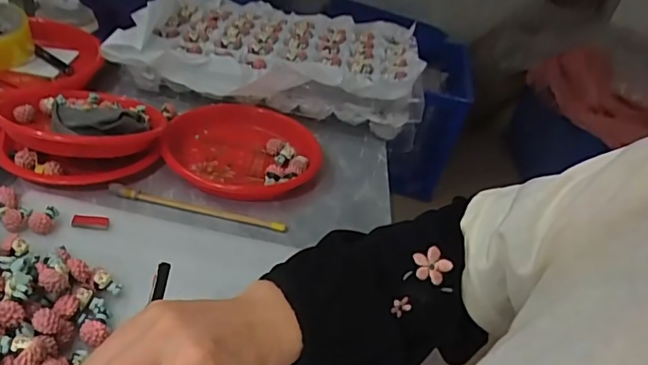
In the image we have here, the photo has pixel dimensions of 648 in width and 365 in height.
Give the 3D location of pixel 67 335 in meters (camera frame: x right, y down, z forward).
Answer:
(-0.182, 0.108, 0.326)

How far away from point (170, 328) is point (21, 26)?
66.4 cm

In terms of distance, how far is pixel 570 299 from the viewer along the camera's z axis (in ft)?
0.83

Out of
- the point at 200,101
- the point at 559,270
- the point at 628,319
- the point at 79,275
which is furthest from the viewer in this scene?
the point at 200,101

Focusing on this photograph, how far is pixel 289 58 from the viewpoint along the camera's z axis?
29.01 inches

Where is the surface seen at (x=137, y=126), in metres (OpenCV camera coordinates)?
(-0.198, -0.060, 0.512)

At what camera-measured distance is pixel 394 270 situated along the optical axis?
0.33 metres

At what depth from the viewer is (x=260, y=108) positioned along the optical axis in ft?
2.17

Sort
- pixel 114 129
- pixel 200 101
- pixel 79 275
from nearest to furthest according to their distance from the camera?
pixel 79 275, pixel 114 129, pixel 200 101

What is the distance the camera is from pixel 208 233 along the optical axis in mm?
467

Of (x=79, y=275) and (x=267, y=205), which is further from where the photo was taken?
(x=267, y=205)

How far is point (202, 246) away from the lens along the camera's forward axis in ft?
1.49

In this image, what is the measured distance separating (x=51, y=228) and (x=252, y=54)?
0.38 metres

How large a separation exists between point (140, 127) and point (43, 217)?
5.76 inches

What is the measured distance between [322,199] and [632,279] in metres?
0.35

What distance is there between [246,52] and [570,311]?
22.42 inches

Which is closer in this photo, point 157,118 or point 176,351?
point 176,351

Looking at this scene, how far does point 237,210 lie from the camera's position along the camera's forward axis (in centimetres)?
50.2

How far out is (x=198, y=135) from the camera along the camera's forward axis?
1.984 ft

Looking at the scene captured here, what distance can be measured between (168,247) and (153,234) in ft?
0.07

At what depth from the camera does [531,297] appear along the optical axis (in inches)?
12.03

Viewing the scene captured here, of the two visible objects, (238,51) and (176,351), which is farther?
(238,51)

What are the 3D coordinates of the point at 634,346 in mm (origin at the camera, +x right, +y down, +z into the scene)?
(112, 61, 201)
